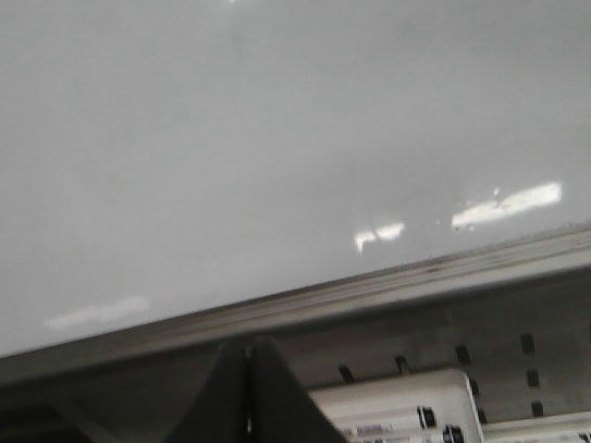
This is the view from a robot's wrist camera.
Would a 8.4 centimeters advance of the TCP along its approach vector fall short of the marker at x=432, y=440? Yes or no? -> yes
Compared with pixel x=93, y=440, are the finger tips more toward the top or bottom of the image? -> top
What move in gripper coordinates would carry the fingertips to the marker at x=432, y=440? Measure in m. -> 0.125 meters right, 0.180 meters down and 0.184 meters forward
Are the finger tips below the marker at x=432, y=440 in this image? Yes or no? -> no
